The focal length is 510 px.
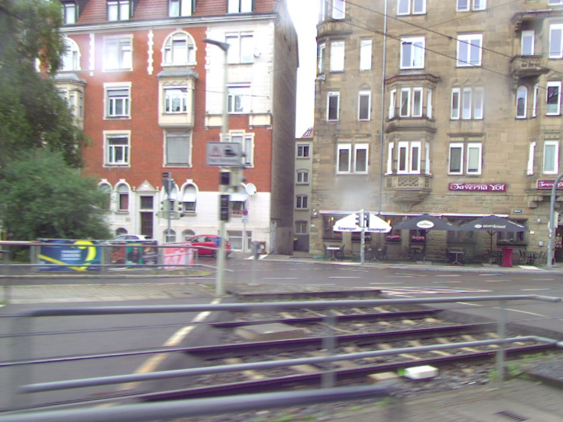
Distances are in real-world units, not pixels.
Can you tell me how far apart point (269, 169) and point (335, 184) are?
4.99 meters

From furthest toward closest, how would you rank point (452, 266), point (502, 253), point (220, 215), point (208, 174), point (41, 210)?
1. point (208, 174)
2. point (220, 215)
3. point (502, 253)
4. point (452, 266)
5. point (41, 210)

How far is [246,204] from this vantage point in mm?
34524

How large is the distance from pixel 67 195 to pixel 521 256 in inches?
1125

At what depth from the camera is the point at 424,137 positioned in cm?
3485

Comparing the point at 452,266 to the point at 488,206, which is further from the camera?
the point at 488,206

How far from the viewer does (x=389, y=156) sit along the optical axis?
35.4 meters

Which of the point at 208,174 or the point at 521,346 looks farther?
the point at 208,174

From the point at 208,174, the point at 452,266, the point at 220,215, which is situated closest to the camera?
the point at 452,266

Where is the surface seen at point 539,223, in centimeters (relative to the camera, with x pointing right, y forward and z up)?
(1647, 3374, -81)

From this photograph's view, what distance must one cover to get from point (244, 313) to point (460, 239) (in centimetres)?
2813

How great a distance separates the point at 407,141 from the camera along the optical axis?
1357 inches

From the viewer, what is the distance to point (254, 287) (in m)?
11.2

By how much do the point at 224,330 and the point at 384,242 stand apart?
2886cm

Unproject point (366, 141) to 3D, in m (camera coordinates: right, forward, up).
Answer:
(5.78, 35.62, 4.50)

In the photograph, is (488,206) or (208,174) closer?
(488,206)

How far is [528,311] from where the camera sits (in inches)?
418

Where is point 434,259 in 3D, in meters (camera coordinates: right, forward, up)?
(9.47, 32.19, -2.91)

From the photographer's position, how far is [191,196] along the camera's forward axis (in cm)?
3752

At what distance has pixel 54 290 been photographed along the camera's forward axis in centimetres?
977

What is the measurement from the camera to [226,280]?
11800 millimetres

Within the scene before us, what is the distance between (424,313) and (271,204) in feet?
92.6

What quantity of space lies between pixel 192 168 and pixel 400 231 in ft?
50.6
